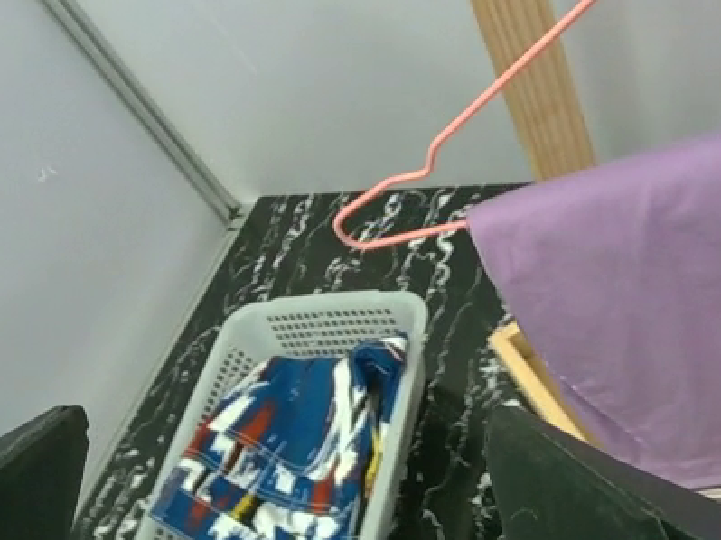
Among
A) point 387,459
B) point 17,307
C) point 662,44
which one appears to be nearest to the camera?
point 387,459

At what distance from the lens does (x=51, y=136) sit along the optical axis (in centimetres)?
95.2

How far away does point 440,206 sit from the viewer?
970mm

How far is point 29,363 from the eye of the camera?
0.930 metres

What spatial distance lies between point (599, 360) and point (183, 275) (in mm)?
826

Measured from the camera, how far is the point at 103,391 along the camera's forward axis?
3.378 feet

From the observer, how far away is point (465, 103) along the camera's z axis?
86.0cm

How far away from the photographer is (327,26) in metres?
0.834

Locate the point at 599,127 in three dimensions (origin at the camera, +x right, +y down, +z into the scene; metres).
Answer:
(0.261, -0.156, 0.820)

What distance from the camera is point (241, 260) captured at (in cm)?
109.1

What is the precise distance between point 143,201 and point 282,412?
0.481 meters

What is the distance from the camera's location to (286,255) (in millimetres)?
1049

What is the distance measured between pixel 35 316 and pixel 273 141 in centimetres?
42.1

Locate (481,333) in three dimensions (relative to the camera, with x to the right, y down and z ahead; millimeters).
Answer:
(134, 72, 804)

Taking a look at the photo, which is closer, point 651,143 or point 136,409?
point 651,143

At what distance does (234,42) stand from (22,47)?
0.284 meters

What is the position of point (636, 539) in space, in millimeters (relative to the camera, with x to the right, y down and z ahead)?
(33, 32, 86)

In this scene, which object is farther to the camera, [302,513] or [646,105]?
[646,105]

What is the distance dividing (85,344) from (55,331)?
2.19 inches

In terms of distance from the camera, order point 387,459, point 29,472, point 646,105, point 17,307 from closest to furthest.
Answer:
point 29,472 → point 387,459 → point 646,105 → point 17,307

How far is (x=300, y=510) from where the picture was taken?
26.51 inches

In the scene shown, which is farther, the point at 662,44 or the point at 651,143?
the point at 651,143

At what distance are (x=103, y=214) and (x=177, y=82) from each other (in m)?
0.219
